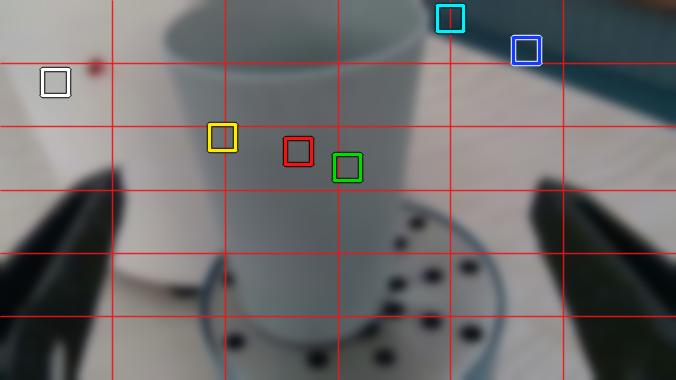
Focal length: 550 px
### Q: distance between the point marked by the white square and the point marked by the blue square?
114.7 cm.

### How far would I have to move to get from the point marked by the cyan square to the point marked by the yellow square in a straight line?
136.4 cm.

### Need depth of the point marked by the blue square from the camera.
121.8 cm.

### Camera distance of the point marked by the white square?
22.1 cm.

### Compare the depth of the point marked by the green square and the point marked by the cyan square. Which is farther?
The point marked by the cyan square.

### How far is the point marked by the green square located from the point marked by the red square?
1.6 cm.

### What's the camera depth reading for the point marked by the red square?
14.6 cm.

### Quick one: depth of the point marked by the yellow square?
14.8 cm.

